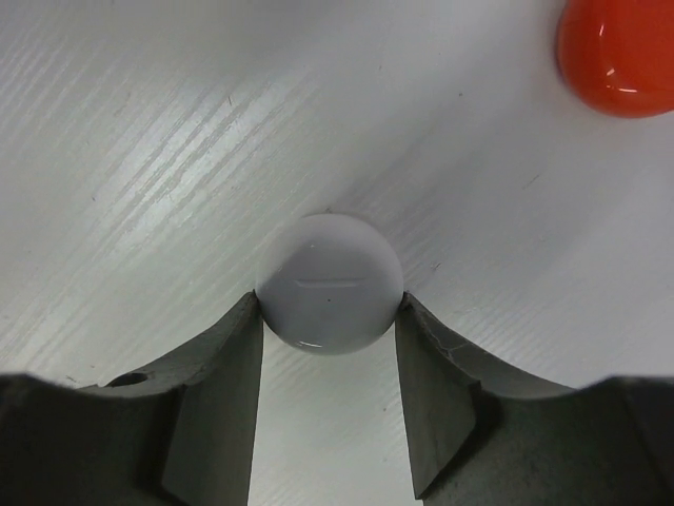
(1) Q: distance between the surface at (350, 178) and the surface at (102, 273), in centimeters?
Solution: 9.6cm
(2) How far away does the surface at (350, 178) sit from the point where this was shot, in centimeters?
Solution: 14.0cm
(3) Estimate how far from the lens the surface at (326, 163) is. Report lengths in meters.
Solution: 0.138m
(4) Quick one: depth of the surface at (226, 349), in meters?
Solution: 0.092m
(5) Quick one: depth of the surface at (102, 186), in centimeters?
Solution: 14.0cm
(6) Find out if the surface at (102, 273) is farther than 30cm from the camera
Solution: no
